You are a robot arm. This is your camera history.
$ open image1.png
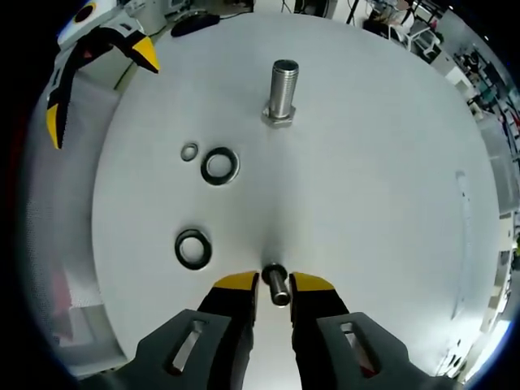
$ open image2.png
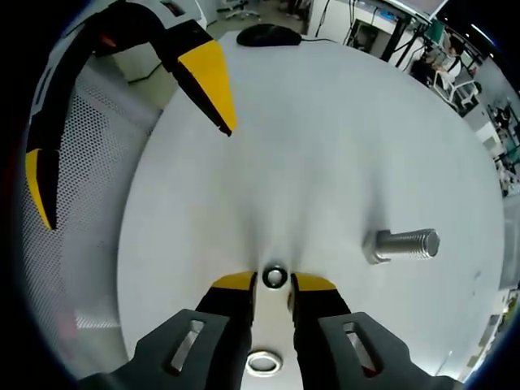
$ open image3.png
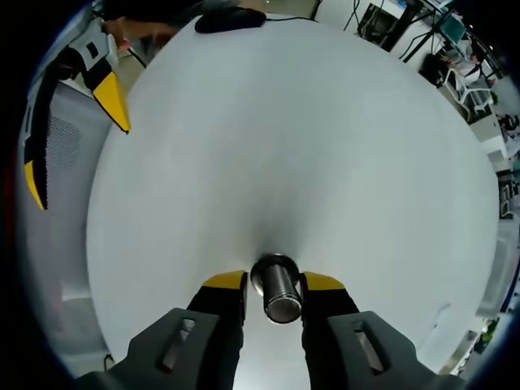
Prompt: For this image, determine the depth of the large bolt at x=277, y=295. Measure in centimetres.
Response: about 7.4 cm

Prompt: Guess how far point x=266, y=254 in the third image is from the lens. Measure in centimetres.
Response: about 13.7 cm

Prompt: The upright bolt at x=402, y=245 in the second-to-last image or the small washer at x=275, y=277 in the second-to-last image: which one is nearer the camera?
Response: the upright bolt

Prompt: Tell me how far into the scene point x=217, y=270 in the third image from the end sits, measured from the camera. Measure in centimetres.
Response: about 13.0 cm

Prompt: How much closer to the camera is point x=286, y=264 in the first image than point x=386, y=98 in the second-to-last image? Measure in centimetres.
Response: 5.0 cm

